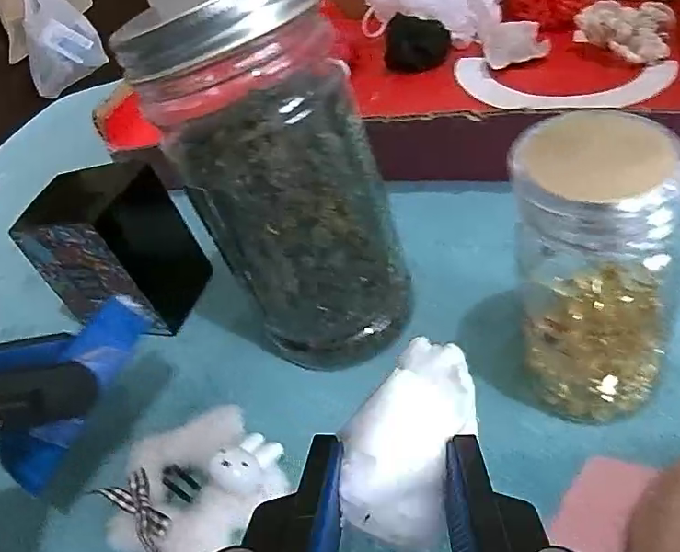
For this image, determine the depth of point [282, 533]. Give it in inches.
~3.3 inches

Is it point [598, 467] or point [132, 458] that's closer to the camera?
Point [598, 467]

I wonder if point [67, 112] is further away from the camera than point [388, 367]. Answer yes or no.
Yes

